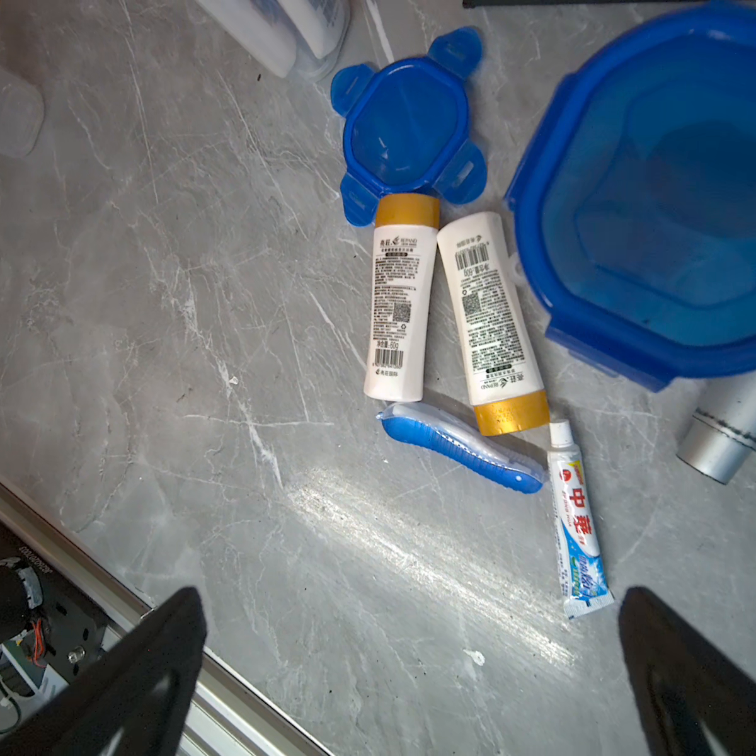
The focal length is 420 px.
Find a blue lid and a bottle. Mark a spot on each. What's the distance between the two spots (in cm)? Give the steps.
Blue lid: at (405, 106), depth ≈ 27.3 cm
Bottle: at (409, 213), depth ≈ 25.9 cm
Offset in the image plane ≈ 7.0 cm
Depth offset = 27.3 − 25.9 = 1.4 cm
Straight-line distance = √(offset in the image plane² + depth offset²) = √(7.0² + 1.4²) = 7.1 cm
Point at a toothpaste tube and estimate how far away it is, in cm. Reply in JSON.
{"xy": [581, 568], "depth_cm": 23.9}
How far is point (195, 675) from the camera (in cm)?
9.3
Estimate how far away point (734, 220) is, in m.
0.10
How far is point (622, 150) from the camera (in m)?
0.11
